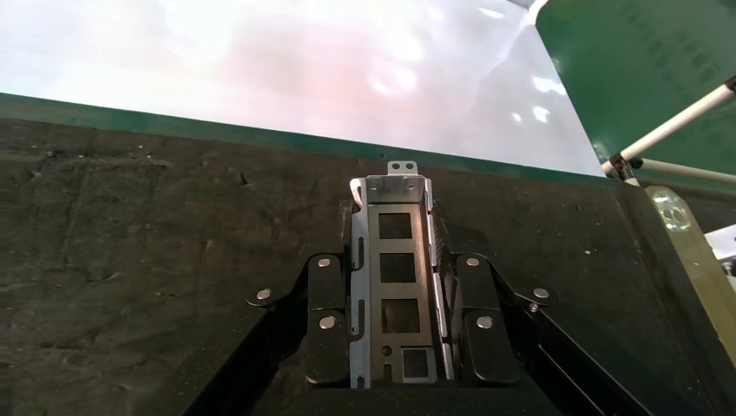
quick check: the spot at x=300, y=46 or the spot at x=46, y=133 closer to cam? the spot at x=46, y=133
Does the spot at x=439, y=189 appear closer to the camera than the spot at x=618, y=89 in this picture? Yes or no? yes
Could you figure out which of the spot at x=657, y=163 and the spot at x=708, y=344 is farther away? the spot at x=657, y=163
